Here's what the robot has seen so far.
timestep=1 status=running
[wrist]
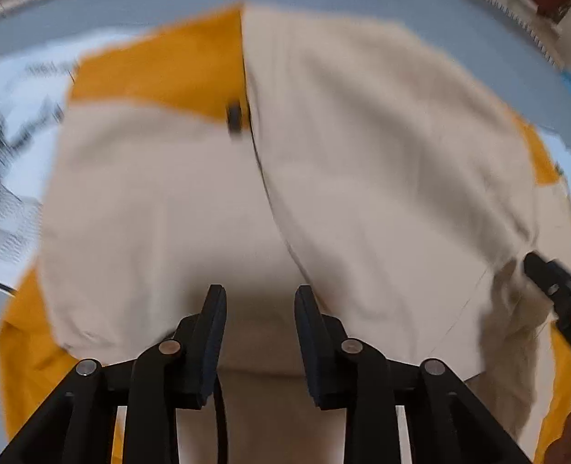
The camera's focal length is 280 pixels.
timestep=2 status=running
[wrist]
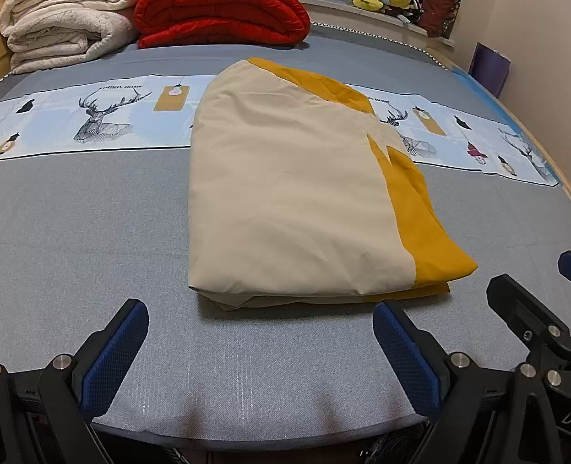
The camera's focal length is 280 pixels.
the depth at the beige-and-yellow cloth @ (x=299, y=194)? It's 26.6 cm away.
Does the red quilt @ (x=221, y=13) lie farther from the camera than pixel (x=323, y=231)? yes
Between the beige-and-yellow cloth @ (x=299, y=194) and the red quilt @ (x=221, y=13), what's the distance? Somewhere around 75.7 cm.
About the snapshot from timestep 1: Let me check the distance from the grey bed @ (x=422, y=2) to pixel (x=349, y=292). I'd say 58.7 cm.
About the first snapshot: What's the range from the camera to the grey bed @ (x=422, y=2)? Close to 37.5 cm.
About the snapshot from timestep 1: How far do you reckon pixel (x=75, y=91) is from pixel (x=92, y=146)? It's about 8.3 cm.
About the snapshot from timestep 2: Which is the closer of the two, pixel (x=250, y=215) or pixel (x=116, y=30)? Pretty sure it's pixel (x=250, y=215).
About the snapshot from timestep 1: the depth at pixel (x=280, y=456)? 13.4 cm or so.
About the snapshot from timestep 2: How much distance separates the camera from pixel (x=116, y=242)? About 28.5 cm.
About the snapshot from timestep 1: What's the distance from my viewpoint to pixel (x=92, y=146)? I'd say 15.9 cm.
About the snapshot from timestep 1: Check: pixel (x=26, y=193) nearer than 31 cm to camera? yes
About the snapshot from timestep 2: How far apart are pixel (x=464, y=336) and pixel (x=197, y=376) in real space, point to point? Roughly 29.8 cm in a straight line.
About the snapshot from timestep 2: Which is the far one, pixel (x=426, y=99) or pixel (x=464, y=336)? Farther: pixel (x=426, y=99)
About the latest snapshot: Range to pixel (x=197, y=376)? Looks like 21.9 cm.
